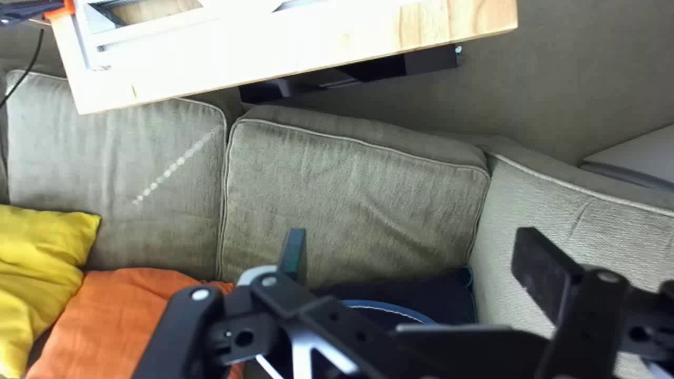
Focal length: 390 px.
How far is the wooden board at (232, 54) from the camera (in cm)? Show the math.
Real size ≈ 58.4 cm
Edge pixels: (64, 66), (479, 37)
Size in the image = sqrt((479 - 64)^2 + (66 - 37)^2) = 416 px
Distance = focal length * real size / size in the image = 390 * 58.4 / 416 = 54.8 cm
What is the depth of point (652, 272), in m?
0.471
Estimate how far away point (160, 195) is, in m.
0.898
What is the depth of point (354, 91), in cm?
118.3
